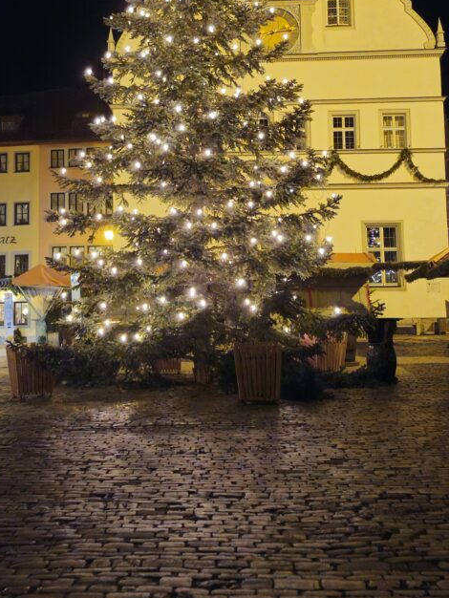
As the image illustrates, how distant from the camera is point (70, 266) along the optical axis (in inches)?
641

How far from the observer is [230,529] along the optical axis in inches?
224

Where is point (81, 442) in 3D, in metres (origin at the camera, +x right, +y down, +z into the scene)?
(-1.54, 1.55, 9.23)

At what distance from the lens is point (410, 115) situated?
119ft

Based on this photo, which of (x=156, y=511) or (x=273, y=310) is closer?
(x=156, y=511)

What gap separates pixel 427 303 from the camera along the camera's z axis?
35818 mm

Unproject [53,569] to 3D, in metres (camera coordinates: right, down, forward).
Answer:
(-0.97, 1.52, 4.87)

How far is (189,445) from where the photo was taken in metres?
8.95

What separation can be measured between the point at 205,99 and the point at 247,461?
10.1m

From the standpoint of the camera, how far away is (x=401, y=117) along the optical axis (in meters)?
36.7

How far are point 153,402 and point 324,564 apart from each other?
834 centimetres

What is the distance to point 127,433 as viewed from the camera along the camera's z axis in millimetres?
9927

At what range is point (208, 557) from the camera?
510 centimetres

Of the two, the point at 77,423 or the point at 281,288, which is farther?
the point at 281,288

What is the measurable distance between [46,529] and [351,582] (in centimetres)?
213

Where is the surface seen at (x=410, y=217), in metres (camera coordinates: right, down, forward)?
(7.99, -3.52, 36.38)

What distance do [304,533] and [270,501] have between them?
871 millimetres

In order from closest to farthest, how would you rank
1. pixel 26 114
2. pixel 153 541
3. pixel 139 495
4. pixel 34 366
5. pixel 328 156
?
pixel 153 541 < pixel 139 495 < pixel 34 366 < pixel 328 156 < pixel 26 114

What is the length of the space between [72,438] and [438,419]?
175 inches

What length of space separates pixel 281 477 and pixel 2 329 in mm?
42791

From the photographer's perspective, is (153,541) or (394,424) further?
(394,424)

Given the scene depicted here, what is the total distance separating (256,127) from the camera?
1658cm

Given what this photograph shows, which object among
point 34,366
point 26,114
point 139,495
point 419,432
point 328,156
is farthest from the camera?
point 26,114
